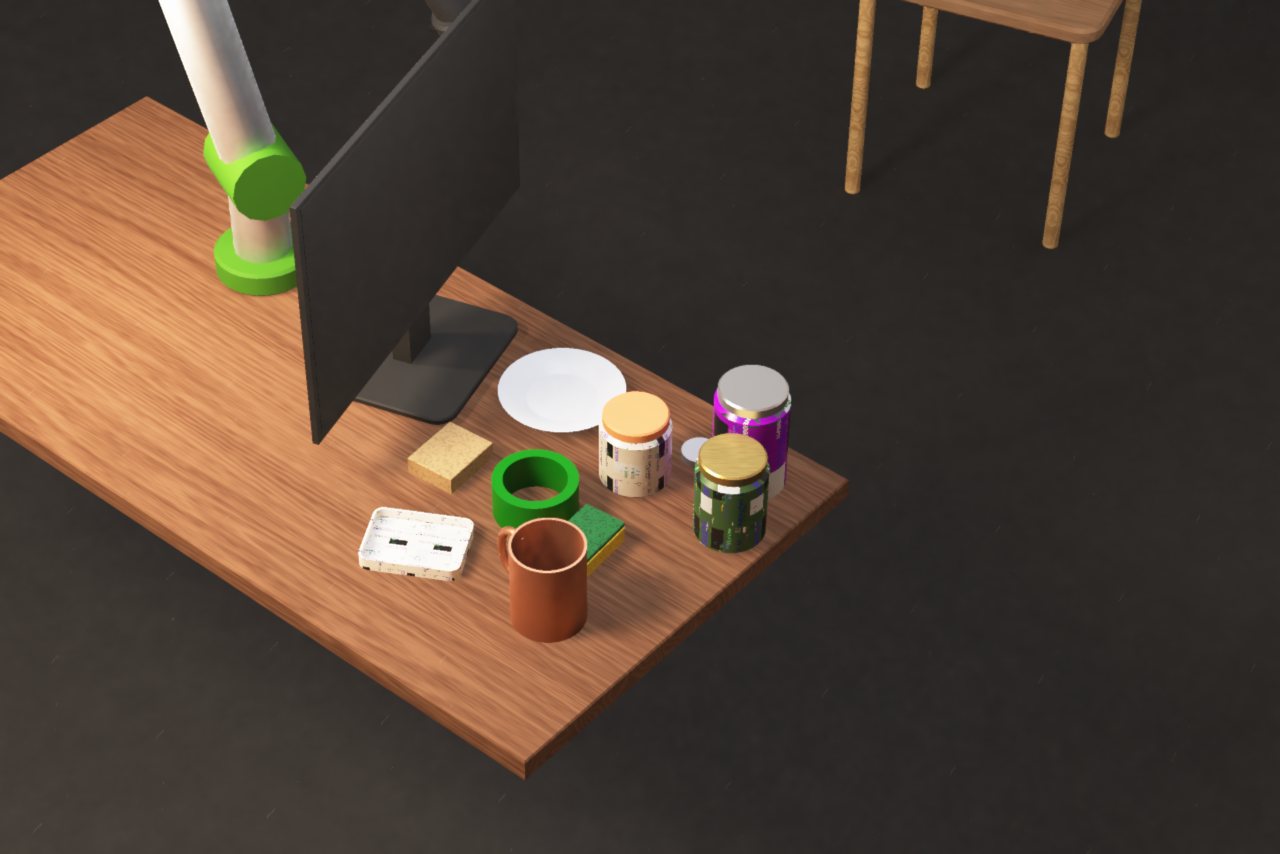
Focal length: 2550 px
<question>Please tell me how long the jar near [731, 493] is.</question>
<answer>14 centimetres</answer>
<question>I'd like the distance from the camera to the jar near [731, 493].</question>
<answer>285 centimetres</answer>
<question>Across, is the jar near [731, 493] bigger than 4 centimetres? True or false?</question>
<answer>true</answer>
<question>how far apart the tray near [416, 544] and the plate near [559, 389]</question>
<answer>32 centimetres</answer>
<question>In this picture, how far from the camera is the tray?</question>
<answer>292 centimetres</answer>
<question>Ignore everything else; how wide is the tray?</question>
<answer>12 centimetres</answer>
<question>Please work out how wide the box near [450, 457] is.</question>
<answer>8 centimetres</answer>
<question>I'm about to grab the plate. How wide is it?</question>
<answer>15 centimetres</answer>
